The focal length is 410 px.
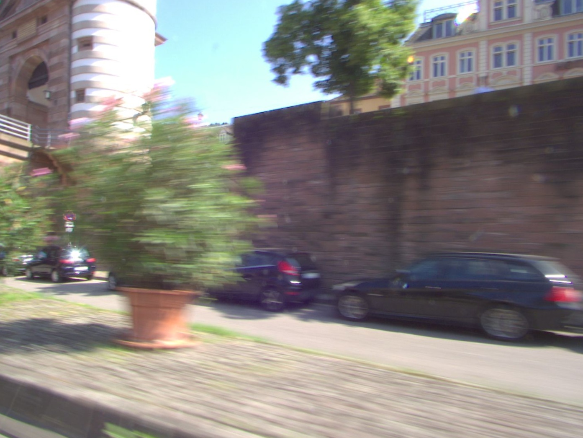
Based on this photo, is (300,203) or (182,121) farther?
(300,203)

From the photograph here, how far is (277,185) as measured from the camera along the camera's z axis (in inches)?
522

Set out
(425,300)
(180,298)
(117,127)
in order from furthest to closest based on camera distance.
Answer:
(425,300), (180,298), (117,127)

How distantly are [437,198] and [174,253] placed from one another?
862 cm

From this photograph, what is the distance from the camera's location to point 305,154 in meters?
12.9

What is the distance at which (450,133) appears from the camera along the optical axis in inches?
429

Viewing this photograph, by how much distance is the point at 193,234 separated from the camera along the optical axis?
405 centimetres

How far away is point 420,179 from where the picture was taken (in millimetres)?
11117

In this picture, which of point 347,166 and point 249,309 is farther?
point 347,166

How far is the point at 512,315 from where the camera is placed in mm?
7042

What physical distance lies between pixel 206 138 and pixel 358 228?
798cm

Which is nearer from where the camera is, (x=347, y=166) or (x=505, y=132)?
(x=505, y=132)

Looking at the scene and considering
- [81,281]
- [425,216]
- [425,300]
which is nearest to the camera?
[425,300]

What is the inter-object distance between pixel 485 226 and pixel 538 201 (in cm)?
117

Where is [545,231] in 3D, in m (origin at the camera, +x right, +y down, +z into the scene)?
(5.63, 0.29, 9.74)

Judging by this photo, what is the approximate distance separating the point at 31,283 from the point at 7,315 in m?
11.9

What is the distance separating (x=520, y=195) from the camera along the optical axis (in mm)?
10052

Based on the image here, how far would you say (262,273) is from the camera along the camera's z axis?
10082 millimetres

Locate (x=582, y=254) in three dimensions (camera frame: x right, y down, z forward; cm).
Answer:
(617, 73, 941)

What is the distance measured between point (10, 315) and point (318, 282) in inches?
261

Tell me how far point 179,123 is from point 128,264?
161cm

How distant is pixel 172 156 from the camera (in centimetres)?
413

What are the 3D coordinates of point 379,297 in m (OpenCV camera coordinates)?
(1.74, 1.50, 8.35)
